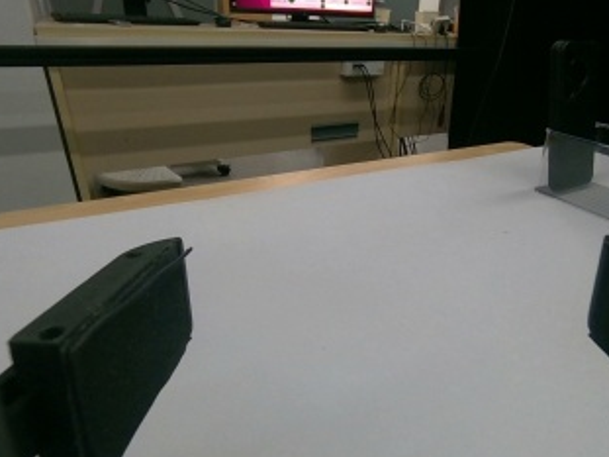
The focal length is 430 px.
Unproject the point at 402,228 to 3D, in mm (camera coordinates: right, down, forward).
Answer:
(93, 0, 395)

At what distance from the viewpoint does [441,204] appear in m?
0.45

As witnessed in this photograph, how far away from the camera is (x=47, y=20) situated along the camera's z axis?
1342 mm

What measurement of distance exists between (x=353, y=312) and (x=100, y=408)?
0.23 meters

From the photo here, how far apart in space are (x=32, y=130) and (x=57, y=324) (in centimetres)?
142.5

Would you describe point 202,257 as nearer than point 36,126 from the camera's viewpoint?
Yes

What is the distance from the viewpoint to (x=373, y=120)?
67.81 inches

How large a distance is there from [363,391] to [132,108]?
134.6 cm

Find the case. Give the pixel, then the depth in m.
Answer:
[576,85], 0.444 m

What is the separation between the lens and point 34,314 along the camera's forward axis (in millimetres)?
286

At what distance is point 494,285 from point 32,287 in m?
0.33

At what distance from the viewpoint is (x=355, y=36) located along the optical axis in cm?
152.9

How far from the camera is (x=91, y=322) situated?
0.07 metres

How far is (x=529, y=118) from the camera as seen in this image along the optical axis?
1.33 meters

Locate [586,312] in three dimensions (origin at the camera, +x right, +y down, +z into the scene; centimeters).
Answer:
(19.5, 5.9, 27.6)

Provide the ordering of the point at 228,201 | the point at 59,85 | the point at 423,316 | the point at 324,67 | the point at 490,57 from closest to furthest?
the point at 423,316
the point at 228,201
the point at 59,85
the point at 490,57
the point at 324,67

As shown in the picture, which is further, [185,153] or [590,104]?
[185,153]

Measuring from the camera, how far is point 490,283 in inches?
12.22
